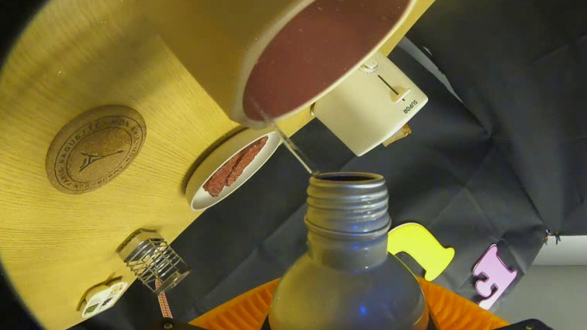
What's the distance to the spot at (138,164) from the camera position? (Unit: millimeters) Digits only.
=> 213
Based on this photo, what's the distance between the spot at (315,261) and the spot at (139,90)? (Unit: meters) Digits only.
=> 0.162
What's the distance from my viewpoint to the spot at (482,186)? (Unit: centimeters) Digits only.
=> 78.5
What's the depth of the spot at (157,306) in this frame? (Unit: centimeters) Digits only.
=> 59.3
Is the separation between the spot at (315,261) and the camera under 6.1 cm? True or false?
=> False
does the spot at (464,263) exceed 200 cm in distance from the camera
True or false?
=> False
